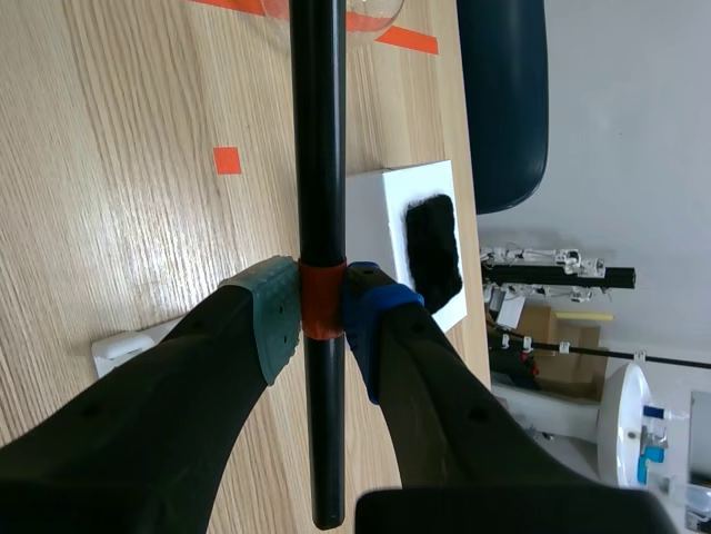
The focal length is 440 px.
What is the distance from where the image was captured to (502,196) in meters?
0.642

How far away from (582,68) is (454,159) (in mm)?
943

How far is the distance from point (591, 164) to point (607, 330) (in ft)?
3.912

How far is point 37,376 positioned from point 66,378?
0.54 inches

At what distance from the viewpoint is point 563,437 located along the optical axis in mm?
2181

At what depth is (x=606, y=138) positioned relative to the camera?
1.376 meters

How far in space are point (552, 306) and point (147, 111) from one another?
2.346 m

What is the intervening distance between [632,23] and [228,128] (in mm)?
1238

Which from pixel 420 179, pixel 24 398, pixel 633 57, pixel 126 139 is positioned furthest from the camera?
pixel 633 57

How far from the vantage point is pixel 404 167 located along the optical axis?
1.162ft

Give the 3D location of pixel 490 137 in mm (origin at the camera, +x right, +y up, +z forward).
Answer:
(188, 187, 639)

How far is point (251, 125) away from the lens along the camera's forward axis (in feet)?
1.070

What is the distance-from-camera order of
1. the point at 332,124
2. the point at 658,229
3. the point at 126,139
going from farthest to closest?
the point at 658,229
the point at 126,139
the point at 332,124

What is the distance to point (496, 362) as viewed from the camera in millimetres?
2278

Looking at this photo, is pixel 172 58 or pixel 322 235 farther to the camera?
pixel 172 58

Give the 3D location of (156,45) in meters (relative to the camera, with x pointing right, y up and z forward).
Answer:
(-0.130, 0.138, 0.269)

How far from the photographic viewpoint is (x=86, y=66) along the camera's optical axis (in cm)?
24.0

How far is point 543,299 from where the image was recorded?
2264 millimetres

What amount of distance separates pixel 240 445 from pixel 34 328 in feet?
0.543

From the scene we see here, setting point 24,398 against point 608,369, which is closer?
point 24,398

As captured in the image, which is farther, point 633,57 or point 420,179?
point 633,57

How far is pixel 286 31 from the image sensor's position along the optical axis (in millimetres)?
328

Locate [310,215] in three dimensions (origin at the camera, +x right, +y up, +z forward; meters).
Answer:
(-0.013, 0.012, 0.111)
